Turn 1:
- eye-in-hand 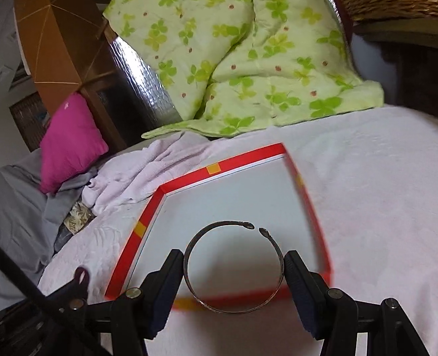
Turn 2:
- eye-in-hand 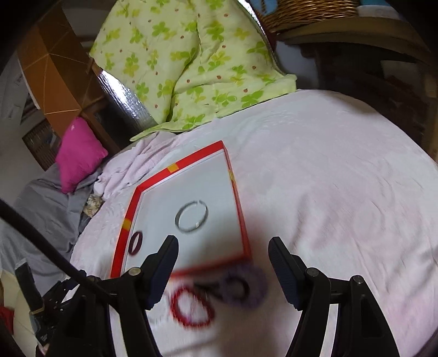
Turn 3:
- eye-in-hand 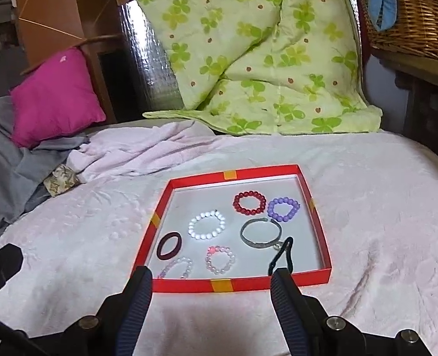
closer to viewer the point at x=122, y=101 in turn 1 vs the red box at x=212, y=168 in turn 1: the red box at x=212, y=168 in turn 1
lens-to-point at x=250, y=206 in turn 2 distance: 0.252 meters
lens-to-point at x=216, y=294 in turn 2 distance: 0.181 meters
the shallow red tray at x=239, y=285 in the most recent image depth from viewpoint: 0.306 meters
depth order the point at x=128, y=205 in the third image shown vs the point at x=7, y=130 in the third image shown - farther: the point at x=7, y=130 in the third image shown
